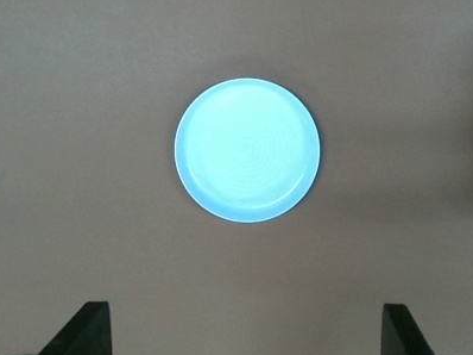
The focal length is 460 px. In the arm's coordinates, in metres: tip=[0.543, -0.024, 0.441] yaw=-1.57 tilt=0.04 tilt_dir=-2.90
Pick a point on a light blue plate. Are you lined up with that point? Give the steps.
Light blue plate: at (248, 147)
Where the gripper would land: (264, 161)
Error right in the picture ~ -0.020 m
Error up in the picture ~ 0.019 m
Picture right, in the arm's axes = (cos(yaw), sin(yaw)) = (cos(-1.57), sin(-1.57)) = (0.001, -1.000)
Picture up, in the arm's axes = (-sin(yaw), cos(yaw)) = (1.000, 0.001)
Move = error right * picture right + error up * picture up = -0.020 * (0.001, -1.000) + 0.019 * (1.000, 0.001) = (0.019, 0.020) m
Target = tip + move = (0.543, -0.024) + (0.019, 0.020) = (0.562, -0.004) m
Distance to move = sqrt(0.019**2 + 0.020**2) = 0.028 m
Lined up (within 0.02 m)? 0.028 >= 0.02, so no
